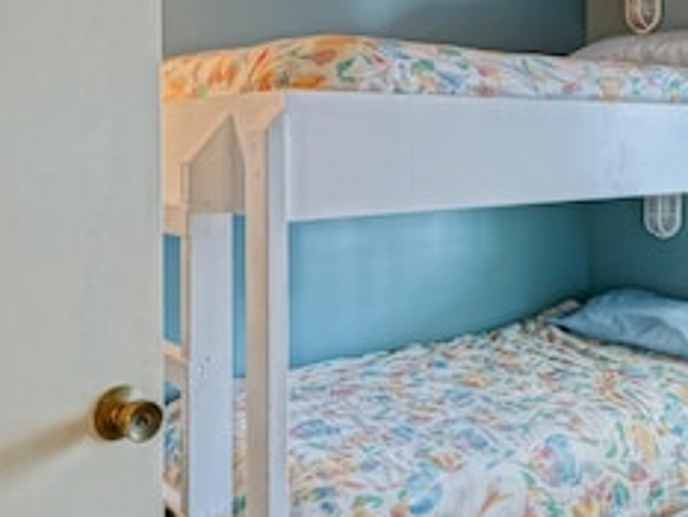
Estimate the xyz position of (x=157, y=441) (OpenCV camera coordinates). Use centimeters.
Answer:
(-20, 20, 99)

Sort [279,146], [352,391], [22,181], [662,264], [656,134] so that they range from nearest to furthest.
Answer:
[22,181]
[279,146]
[656,134]
[352,391]
[662,264]

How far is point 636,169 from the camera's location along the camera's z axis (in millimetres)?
1977

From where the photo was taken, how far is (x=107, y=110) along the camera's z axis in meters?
0.89

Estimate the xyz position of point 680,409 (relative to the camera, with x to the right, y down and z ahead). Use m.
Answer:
(0.96, 0.42, 2.22)

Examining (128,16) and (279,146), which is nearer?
(128,16)

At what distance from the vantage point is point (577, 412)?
7.07 feet

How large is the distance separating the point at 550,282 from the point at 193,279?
6.70 feet

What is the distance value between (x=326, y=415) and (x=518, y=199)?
0.86m

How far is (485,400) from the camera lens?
91.7 inches

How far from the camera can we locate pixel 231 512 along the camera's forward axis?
1.78m

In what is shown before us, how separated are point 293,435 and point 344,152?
2.86ft

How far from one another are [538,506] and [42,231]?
1.40 meters

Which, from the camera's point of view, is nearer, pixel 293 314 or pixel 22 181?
pixel 22 181

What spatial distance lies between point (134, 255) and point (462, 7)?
236 cm

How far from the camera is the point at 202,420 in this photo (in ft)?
5.58

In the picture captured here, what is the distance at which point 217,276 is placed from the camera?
170 cm

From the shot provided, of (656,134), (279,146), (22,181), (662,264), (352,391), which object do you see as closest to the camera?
(22,181)

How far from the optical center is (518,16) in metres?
3.12

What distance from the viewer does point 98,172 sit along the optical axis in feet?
2.93

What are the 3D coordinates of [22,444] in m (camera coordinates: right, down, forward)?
(-0.30, 0.18, 0.89)

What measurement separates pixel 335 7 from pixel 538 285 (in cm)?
140

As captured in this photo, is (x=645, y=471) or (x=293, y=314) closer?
(x=645, y=471)
